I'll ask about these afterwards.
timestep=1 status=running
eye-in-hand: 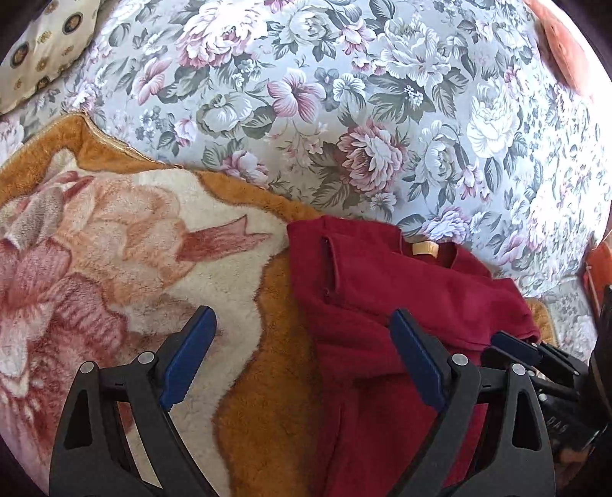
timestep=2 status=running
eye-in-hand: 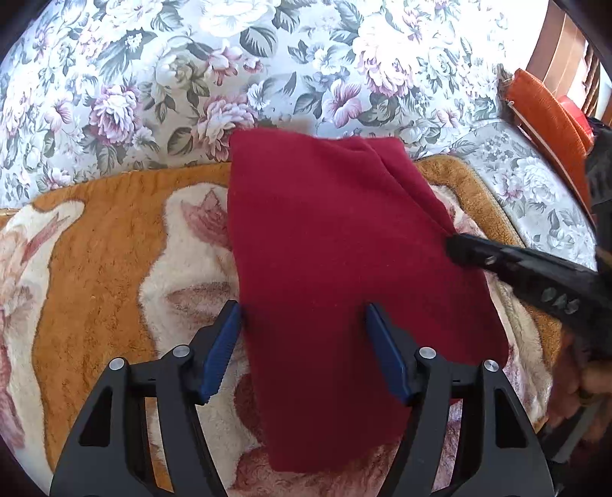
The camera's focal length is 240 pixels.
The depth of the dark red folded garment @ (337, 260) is 5.3 inches.
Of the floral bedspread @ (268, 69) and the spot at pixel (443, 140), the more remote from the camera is the spot at pixel (443, 140).
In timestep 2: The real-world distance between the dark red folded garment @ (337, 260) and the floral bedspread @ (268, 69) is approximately 9.9 inches.
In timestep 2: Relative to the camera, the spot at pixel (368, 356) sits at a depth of 4.4 inches.
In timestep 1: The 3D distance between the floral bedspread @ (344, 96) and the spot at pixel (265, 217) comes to 6.5 inches.
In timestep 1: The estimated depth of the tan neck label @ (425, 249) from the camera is 11.3 inches.
